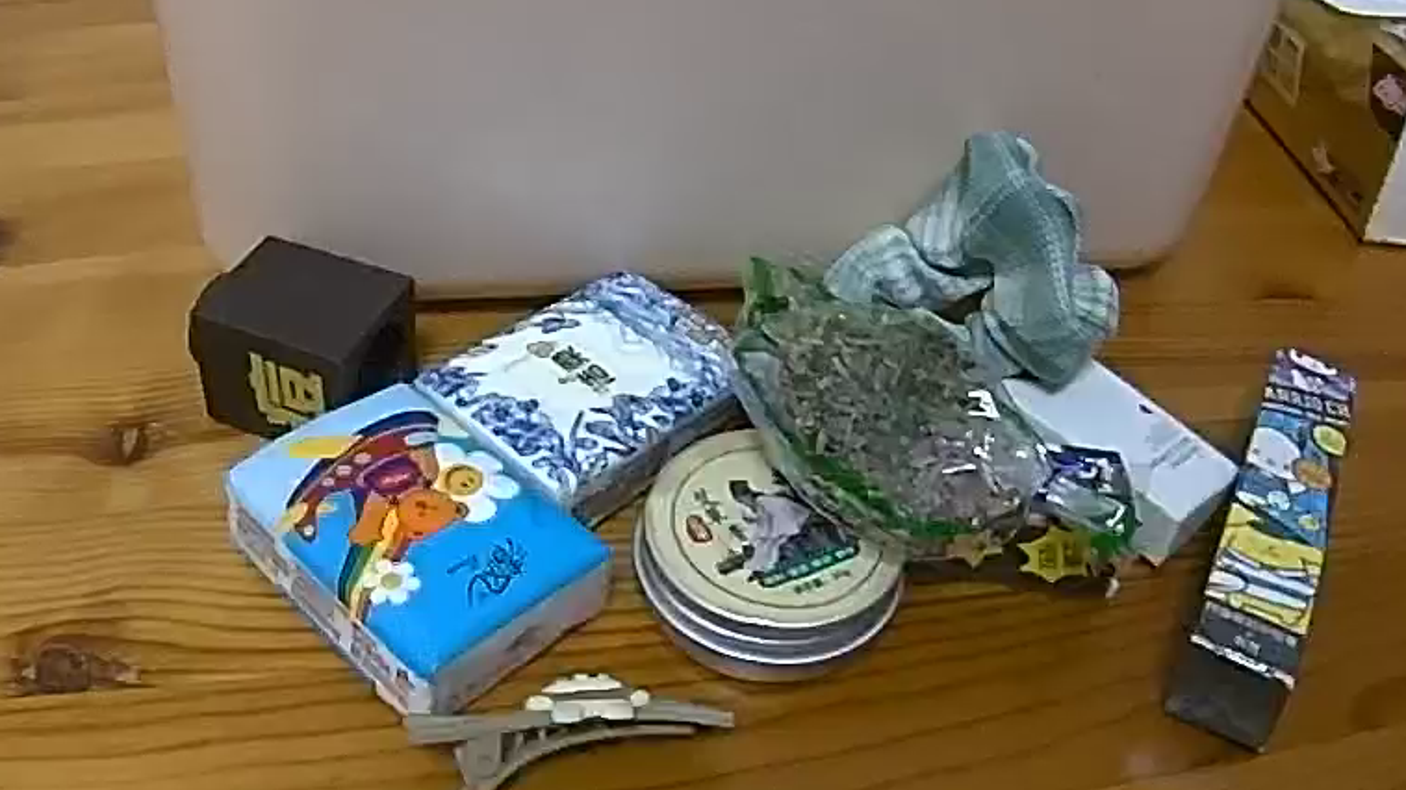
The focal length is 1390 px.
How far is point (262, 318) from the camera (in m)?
0.291
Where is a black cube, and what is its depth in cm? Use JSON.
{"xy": [299, 360], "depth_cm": 28.6}
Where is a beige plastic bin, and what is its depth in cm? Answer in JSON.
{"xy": [707, 63], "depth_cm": 28.4}
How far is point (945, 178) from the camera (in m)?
0.318
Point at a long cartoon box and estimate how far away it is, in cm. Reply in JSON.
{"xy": [1273, 546], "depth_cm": 26.7}
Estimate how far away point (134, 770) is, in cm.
24.8
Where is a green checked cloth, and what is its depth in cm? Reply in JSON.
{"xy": [985, 258], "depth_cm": 30.4}
